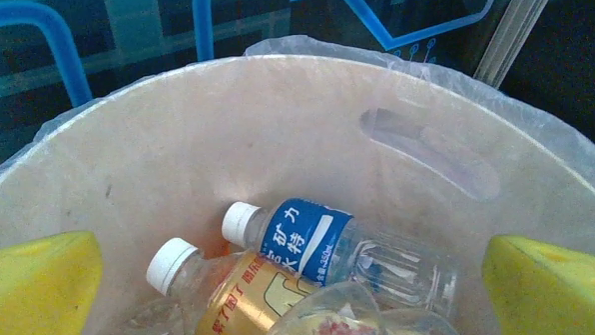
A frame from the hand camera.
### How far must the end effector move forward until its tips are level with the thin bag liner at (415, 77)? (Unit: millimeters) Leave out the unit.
135

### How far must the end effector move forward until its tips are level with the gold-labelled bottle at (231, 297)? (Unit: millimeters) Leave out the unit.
62

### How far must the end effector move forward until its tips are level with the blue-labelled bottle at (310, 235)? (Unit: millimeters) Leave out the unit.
110

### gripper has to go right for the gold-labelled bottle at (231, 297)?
no

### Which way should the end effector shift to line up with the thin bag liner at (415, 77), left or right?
right

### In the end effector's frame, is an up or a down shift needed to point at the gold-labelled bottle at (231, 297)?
down

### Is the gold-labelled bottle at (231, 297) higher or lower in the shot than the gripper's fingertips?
lower

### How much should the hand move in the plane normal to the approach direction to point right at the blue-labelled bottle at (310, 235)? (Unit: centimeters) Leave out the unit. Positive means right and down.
[1.2, 10.3]

